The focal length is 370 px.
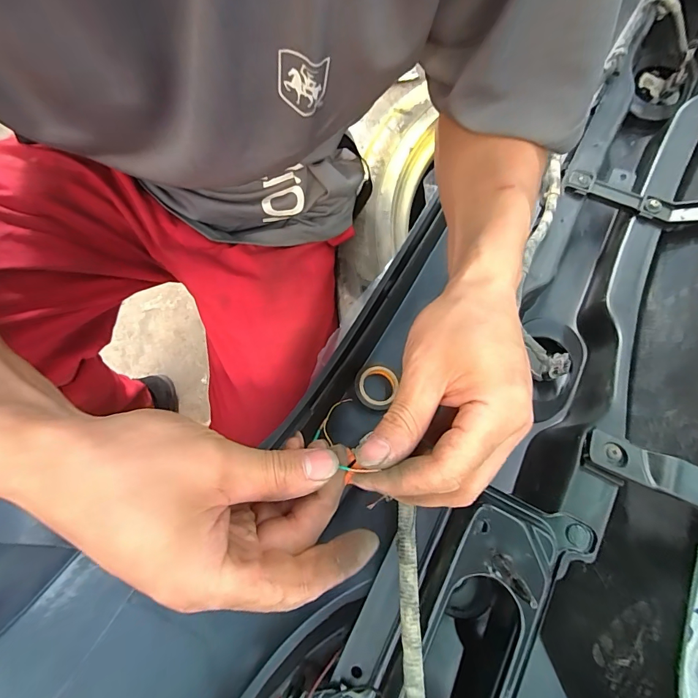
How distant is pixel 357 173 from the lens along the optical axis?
477 mm

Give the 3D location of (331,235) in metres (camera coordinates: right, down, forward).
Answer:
(-0.023, -0.148, 0.483)

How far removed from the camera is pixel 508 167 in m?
0.256

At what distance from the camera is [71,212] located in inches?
14.23

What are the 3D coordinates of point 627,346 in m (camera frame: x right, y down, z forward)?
(0.277, -0.002, 0.370)

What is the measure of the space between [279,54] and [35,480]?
0.830ft

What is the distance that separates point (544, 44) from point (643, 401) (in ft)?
1.074

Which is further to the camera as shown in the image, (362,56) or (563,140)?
(563,140)

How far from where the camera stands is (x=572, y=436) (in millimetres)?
331

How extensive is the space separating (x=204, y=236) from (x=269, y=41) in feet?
0.842

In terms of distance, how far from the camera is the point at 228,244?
0.434 meters

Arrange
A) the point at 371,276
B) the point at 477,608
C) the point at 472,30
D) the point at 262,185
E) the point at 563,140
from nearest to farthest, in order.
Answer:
the point at 472,30 → the point at 563,140 → the point at 477,608 → the point at 262,185 → the point at 371,276

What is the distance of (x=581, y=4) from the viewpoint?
0.671ft

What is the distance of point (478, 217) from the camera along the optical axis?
0.826ft

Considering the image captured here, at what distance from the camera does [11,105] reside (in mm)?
246

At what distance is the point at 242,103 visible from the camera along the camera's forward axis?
0.244 metres

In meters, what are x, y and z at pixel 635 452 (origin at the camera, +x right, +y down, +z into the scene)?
(0.219, 0.079, 0.284)

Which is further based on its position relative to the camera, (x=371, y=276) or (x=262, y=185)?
(x=371, y=276)

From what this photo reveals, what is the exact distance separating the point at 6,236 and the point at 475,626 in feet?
1.692

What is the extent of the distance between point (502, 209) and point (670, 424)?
0.888ft

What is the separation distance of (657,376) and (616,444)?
5.22 inches

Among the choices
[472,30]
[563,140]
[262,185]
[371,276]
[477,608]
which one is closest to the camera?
[472,30]

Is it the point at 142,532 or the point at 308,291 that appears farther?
the point at 308,291
